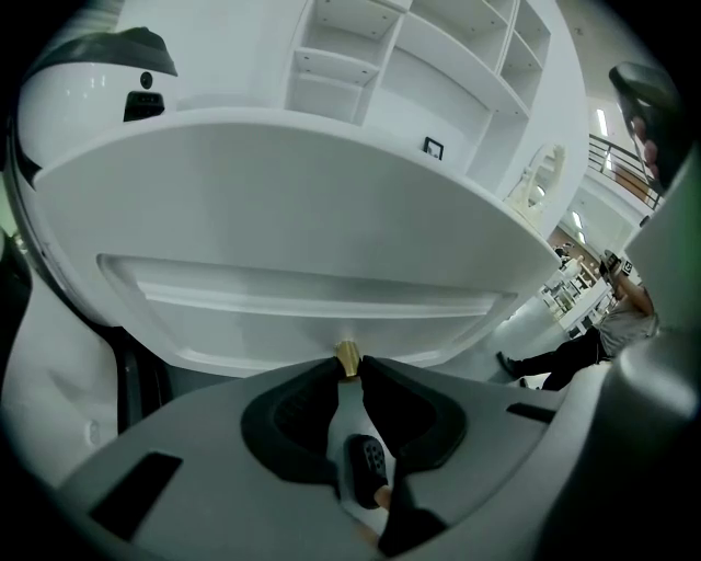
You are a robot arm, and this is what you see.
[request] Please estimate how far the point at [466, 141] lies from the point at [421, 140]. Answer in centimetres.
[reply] 29.8
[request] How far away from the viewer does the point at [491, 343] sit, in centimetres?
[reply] 103.3
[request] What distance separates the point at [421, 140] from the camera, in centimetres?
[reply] 64.6
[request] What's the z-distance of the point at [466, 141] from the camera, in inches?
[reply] 25.5
